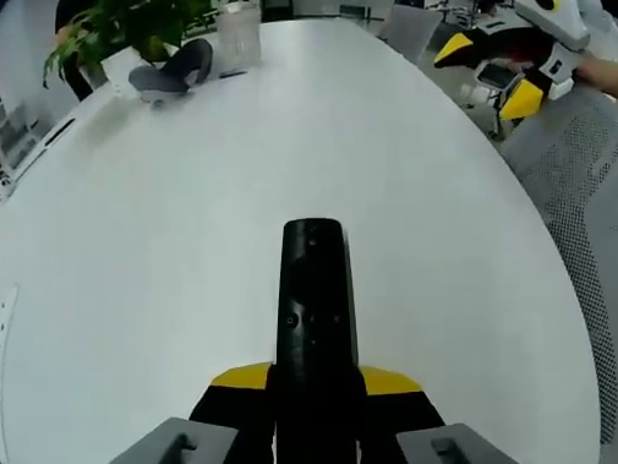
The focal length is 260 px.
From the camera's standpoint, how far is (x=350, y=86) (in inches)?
13.28

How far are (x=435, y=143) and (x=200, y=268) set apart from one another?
0.251m

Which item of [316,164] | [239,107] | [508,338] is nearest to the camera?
[508,338]

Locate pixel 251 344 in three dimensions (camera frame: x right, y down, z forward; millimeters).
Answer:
(-32, 62, 132)

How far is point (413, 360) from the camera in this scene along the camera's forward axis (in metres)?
0.121

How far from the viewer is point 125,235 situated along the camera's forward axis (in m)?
0.184

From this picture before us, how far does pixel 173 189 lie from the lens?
0.214 meters

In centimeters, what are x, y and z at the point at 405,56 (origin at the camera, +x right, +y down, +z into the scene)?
(45.3, -84.8, 97.5)

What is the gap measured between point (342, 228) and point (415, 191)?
0.074m

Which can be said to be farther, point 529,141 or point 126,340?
point 529,141

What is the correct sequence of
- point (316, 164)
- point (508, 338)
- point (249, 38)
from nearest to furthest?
point (508, 338), point (316, 164), point (249, 38)

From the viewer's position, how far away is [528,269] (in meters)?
0.146

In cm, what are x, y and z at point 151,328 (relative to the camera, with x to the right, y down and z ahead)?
(-10.3, 6.1, 13.6)

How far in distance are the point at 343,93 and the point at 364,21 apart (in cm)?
643.8

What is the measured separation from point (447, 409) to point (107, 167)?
1.368ft

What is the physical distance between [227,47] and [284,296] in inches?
18.88

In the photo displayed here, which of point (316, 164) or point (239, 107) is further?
point (239, 107)

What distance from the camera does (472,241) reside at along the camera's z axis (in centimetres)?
16.5

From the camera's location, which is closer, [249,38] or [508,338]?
[508,338]

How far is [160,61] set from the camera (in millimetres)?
362

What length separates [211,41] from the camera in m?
0.392

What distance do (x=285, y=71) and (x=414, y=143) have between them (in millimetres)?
288

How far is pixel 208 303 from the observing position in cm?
14.8
